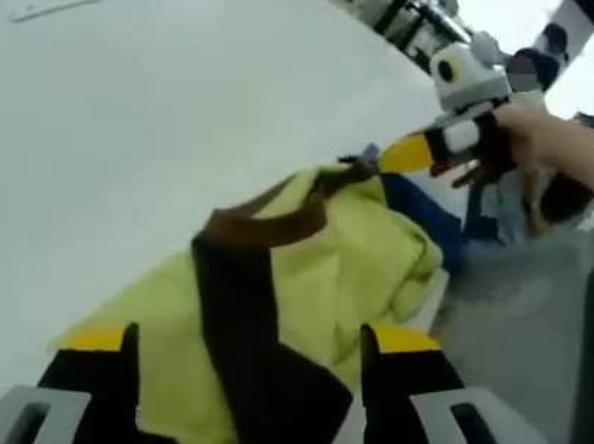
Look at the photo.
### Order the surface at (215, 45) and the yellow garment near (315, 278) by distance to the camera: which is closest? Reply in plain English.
The yellow garment near (315, 278) is in front.

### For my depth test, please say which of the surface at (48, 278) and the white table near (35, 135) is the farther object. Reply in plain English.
Looks like the white table near (35, 135).

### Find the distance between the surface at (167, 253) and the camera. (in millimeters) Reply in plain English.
About 176mm from the camera.

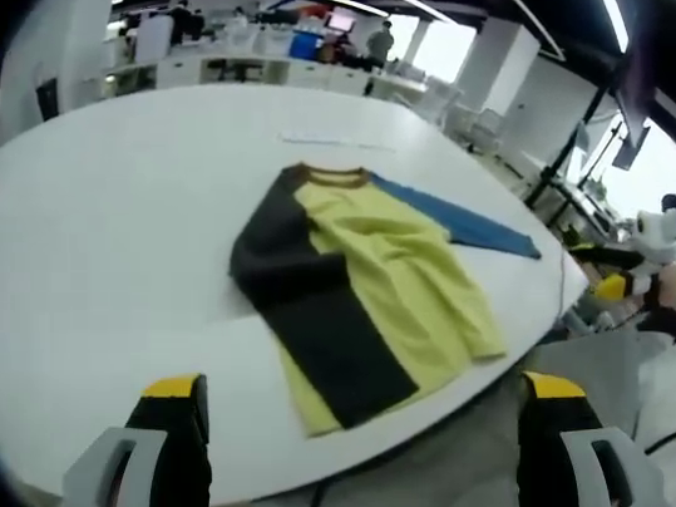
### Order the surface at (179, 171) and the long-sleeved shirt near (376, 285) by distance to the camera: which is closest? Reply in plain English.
The long-sleeved shirt near (376, 285) is in front.

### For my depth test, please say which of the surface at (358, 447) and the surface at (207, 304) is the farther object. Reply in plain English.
Looks like the surface at (207, 304).

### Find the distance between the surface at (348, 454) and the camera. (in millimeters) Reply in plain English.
About 174mm from the camera.

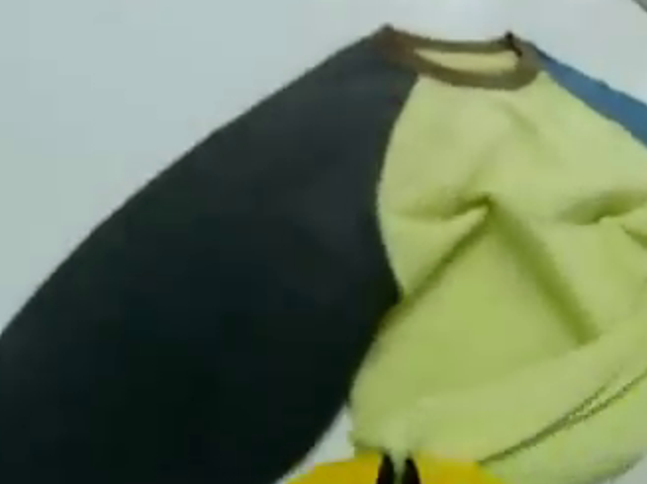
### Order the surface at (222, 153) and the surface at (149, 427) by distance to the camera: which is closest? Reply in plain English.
The surface at (149, 427) is in front.

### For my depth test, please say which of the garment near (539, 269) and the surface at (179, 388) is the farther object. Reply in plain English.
Looks like the garment near (539, 269).

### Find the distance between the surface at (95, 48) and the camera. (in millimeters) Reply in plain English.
About 238mm from the camera.

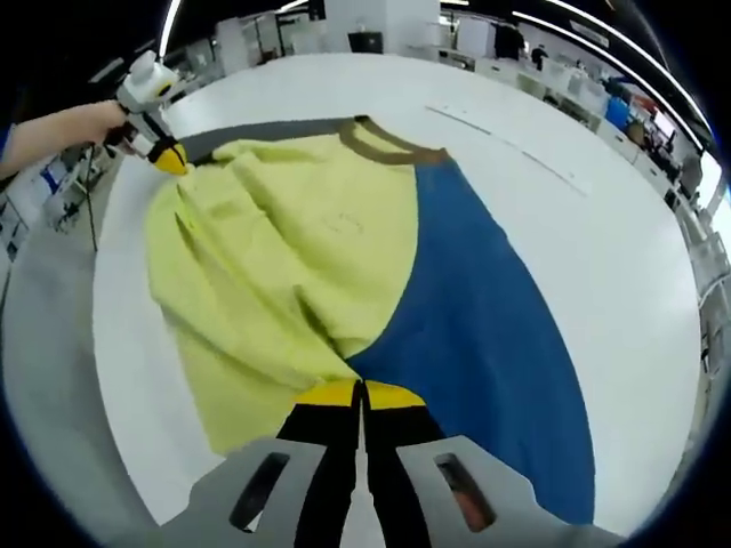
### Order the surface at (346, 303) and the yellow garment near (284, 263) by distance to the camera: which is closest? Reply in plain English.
The surface at (346, 303) is in front.

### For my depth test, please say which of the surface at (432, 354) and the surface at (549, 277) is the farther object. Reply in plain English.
Looks like the surface at (549, 277).

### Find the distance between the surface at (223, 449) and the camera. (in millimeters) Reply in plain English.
About 96mm from the camera.

